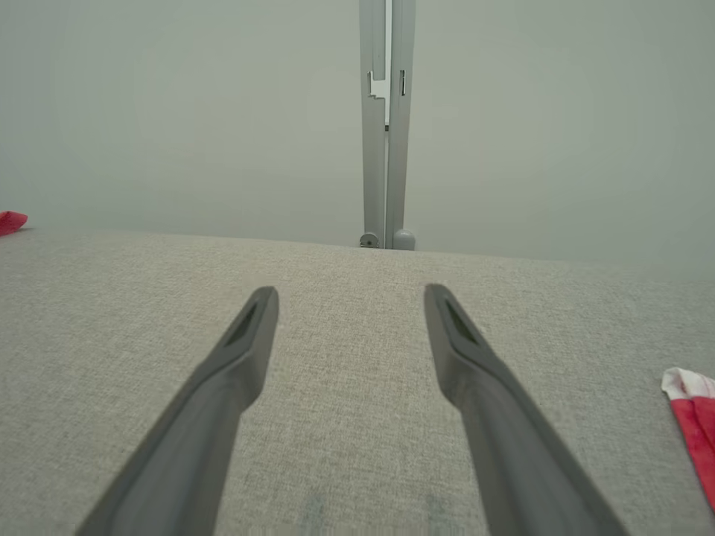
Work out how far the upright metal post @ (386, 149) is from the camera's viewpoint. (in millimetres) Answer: Roughly 611 millimetres.
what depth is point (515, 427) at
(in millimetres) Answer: Roughly 66 millimetres.
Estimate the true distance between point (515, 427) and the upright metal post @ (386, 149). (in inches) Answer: Roughly 23.2 inches.
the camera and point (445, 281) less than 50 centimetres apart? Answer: Yes.
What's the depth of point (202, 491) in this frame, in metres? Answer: Roughly 0.060 metres.
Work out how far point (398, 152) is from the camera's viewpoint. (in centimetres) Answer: Roughly 61.2 centimetres.
